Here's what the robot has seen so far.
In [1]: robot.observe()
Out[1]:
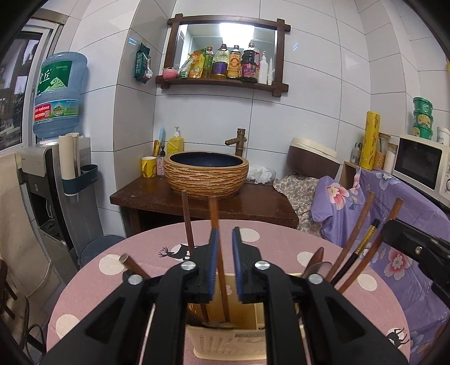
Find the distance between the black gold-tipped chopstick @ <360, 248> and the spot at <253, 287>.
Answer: Close to 0.126 m.
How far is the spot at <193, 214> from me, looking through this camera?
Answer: 0.613 m or so.
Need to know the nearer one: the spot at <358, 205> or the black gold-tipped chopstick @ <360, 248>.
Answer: The black gold-tipped chopstick @ <360, 248>, it seems.
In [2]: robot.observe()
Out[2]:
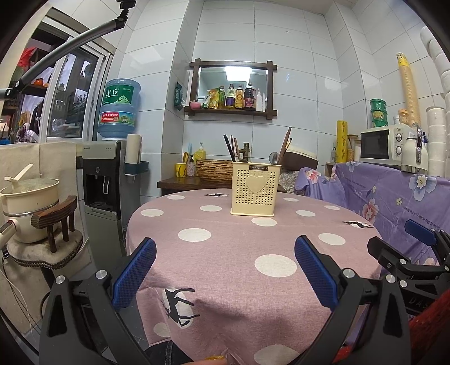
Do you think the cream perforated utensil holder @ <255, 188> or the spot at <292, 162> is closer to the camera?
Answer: Pretty sure it's the cream perforated utensil holder @ <255, 188>.
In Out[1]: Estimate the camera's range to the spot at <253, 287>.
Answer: I'd say 0.065 m.
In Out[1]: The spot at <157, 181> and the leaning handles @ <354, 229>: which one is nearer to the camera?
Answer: That would be the leaning handles @ <354, 229>.
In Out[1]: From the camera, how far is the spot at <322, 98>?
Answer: 0.842 m, roughly.
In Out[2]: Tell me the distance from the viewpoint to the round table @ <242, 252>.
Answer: Somewhere near 0.294 m.
